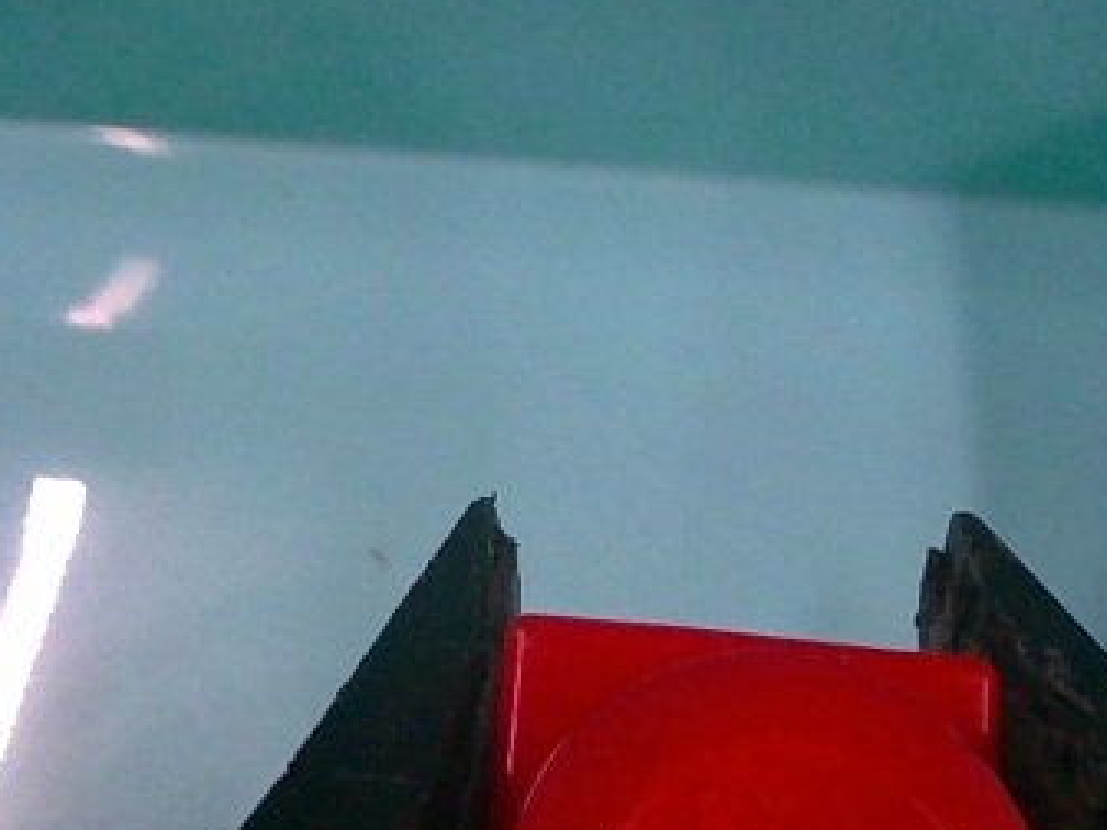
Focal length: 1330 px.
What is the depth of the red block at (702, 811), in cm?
7.1
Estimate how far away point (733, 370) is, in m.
0.178
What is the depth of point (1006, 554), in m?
0.092
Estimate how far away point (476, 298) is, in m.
0.184
